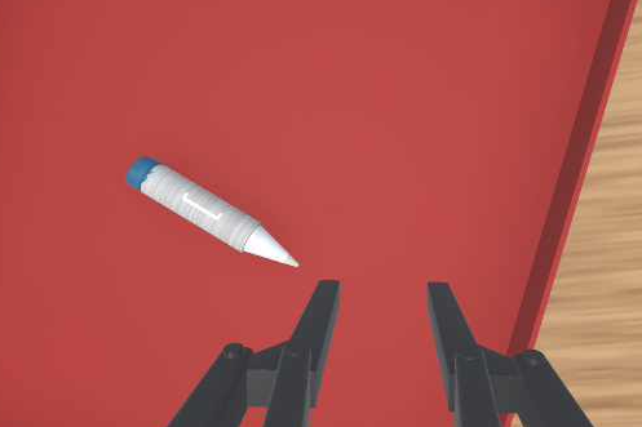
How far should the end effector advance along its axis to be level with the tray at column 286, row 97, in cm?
around 6.1 cm
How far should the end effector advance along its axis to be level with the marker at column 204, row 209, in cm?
around 4.6 cm
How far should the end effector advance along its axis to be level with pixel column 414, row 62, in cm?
around 5.7 cm
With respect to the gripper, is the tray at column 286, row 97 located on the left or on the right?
left
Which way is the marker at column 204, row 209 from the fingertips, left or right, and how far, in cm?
left by 8.1 cm
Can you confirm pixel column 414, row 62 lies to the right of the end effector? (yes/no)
yes
